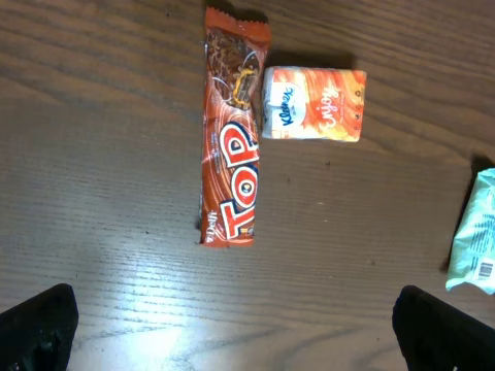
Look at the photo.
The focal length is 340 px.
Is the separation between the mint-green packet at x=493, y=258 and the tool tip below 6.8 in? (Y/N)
N

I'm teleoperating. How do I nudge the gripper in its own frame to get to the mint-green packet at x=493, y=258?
right 9.9 in; down 5.2 in; forward 7.4 in

